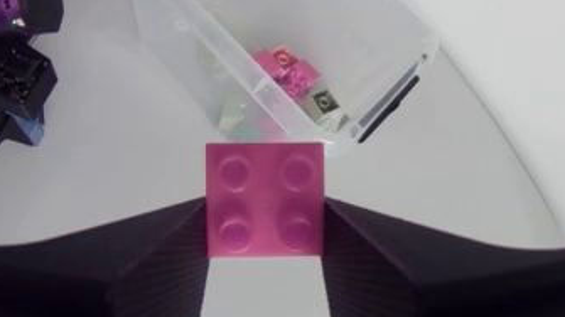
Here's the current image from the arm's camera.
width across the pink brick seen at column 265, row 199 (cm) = 3.0
